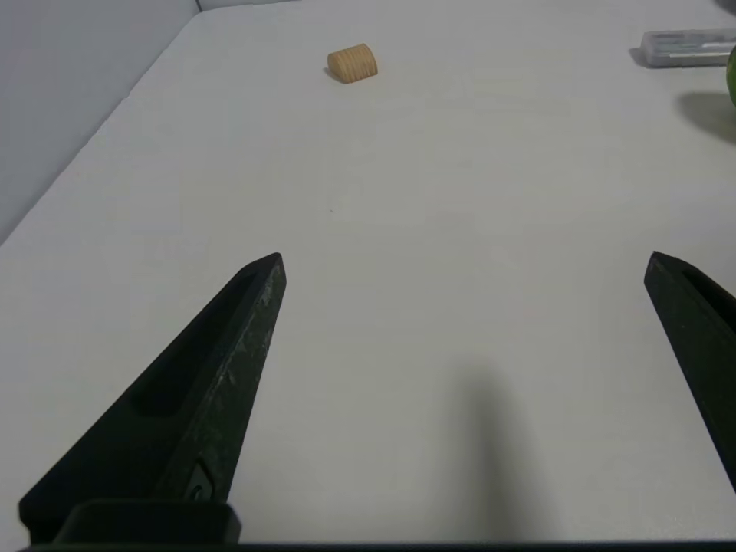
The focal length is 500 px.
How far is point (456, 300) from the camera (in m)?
0.23
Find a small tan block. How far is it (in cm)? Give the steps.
Pixel: (351, 62)
Endpoints: (330, 71), (374, 57)
Size in the image = √((374 - 330)² + (71 - 57)²) = 46 px
Actual size ≈ 3.6 cm
Distance = focal length × actual size / size in the image = 500 × 3.6 / 46 = 39.1 cm
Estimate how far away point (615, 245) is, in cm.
25.0
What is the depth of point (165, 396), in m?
0.08
